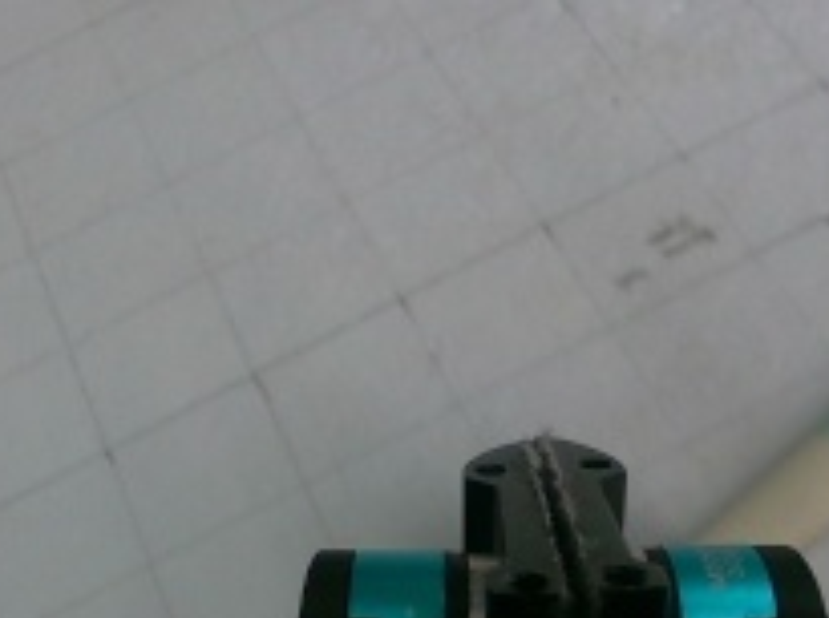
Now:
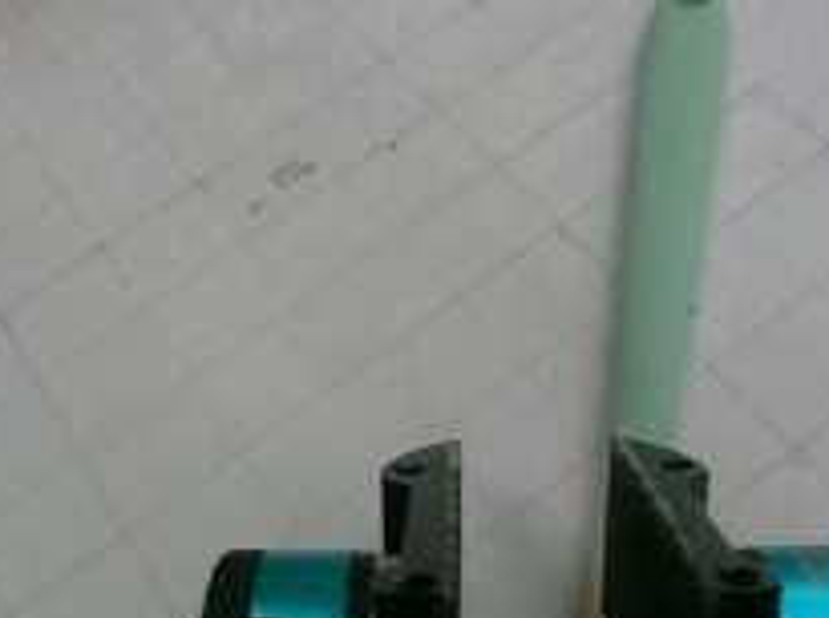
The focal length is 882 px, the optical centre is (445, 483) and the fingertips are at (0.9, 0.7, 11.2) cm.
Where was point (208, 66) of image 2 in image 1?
[559, 47]
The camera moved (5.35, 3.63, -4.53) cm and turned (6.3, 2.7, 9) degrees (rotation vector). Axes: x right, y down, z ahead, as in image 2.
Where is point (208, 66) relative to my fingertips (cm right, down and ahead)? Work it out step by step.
Same point in image 1: (559, 47)
Lens distortion: small
Without the rotation = (559, 47) rotated by (-6.3, -2.7, -9) degrees = (454, 154)
Disparity in x = 454 - 208 = 246 px
Pixels from centre = 454 - 445 = 9 px
Depth = (focal length · move right - pixels from centre · move ahead) / disparity = (882 · 5.35 - 9 · (-4.53)) / 246 = (4718.7 - (-40.77)) / 246 = 4759.47 / 246 = 19.3 cm
Right of the camera = (x - centre x) · depth / focal length = (208 - 445) · 19.3 / 882 = -5.2 cm
Down from the camera = (y - centre y) · depth / focal length = (66 - 483) · 19.3 / 882 = -9.1 cm
Offset = (right, down, depth) - fingertips = (-5.2, -9.1, 19.3) - (0.9, 0.7, 11.2) = (-6.1, -9.8, 8.1) cm
Between the fingers? no
